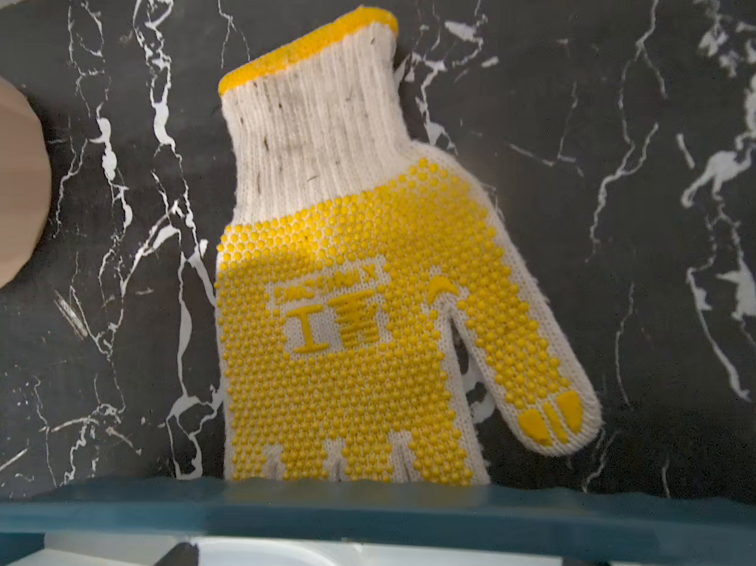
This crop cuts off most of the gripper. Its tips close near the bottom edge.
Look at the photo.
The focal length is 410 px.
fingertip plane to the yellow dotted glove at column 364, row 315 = 7.8 centimetres.
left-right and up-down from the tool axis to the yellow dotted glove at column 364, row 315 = Left 0.8 centimetres, up 2.3 centimetres.
